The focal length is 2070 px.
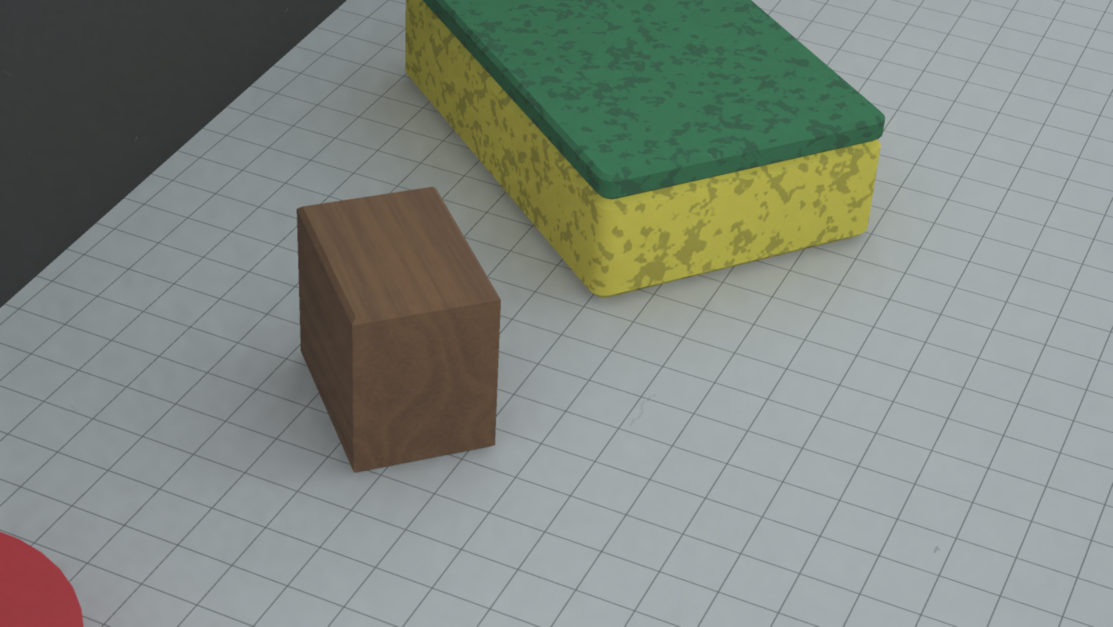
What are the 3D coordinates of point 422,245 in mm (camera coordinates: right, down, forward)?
(-26, -13, 402)

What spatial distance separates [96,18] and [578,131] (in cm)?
10.7

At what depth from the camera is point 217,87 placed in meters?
0.51

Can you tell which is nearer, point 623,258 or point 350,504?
point 350,504

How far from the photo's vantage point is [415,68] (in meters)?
0.52

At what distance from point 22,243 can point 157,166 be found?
54 mm

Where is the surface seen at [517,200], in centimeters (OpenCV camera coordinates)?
(-0.9, -2.6, 48.0)

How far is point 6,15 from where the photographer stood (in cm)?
41.5

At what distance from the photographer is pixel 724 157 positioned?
1.463ft

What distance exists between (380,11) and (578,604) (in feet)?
0.76

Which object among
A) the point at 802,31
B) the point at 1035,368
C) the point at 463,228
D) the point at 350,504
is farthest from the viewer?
the point at 802,31

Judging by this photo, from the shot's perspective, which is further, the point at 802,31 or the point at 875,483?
the point at 802,31

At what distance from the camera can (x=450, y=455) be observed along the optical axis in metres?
0.41

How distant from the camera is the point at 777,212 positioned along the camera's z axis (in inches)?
18.20

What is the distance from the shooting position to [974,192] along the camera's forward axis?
499mm

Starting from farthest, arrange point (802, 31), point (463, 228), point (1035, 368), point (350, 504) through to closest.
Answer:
1. point (802, 31)
2. point (463, 228)
3. point (1035, 368)
4. point (350, 504)

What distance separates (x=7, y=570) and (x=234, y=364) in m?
0.09

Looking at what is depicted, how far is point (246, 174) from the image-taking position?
19.27 inches

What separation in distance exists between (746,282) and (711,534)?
86 millimetres

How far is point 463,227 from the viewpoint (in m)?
0.48

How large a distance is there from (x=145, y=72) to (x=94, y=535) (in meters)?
0.13

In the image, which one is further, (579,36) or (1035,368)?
(579,36)

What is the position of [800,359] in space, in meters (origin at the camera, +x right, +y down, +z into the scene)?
(0.052, 0.010, 0.441)
